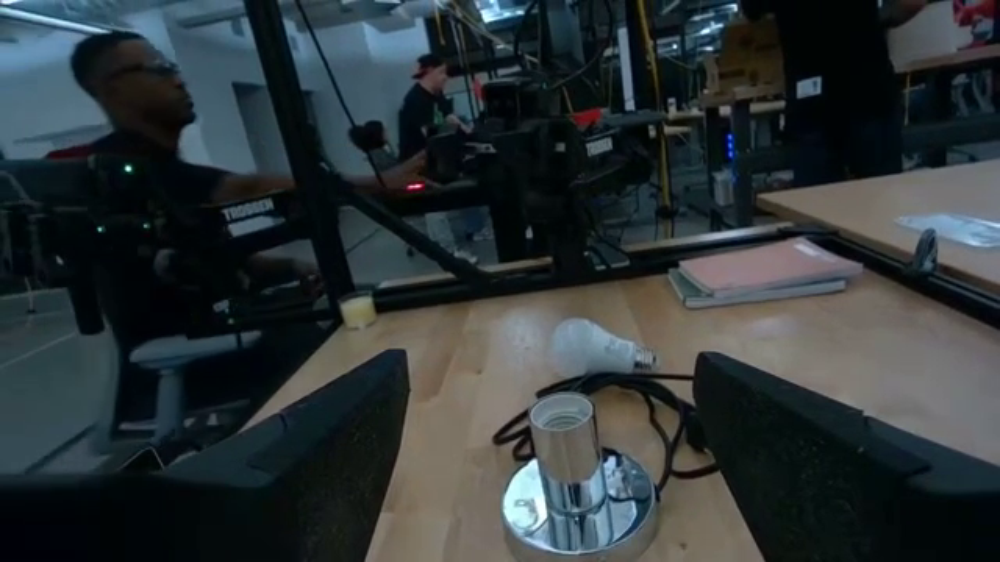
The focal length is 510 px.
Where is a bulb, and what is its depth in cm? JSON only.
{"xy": [588, 352], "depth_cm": 46.8}
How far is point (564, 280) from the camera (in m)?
0.774
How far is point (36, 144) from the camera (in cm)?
377.6
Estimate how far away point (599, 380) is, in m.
0.461
